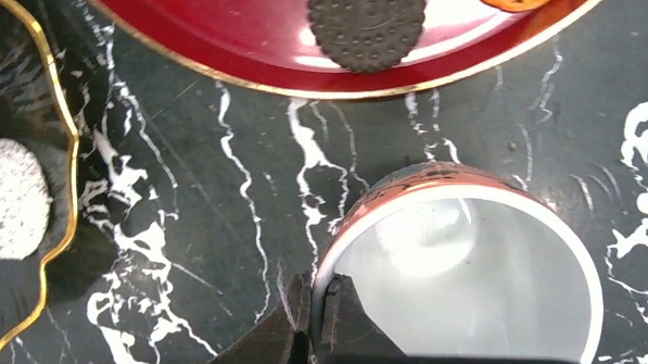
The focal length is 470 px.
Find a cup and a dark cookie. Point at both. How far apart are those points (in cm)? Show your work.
Cup: at (462, 279), depth ≈ 18.6 cm
Dark cookie: at (366, 13), depth ≈ 19.6 cm
Gap across the image ≈ 11.6 cm
Depth gap = 19.6 - 18.6 = 1.0 cm
Total distance = √(gap across the image² + depth gap²) = √(11.6² + 1.0²) = 11.6 cm
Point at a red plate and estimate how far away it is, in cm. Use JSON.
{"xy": [244, 29], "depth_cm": 20.7}
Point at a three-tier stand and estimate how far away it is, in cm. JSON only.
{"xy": [60, 182], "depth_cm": 21.6}
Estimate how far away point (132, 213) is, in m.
0.24
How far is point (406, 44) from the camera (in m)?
0.20
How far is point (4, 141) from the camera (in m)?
0.22
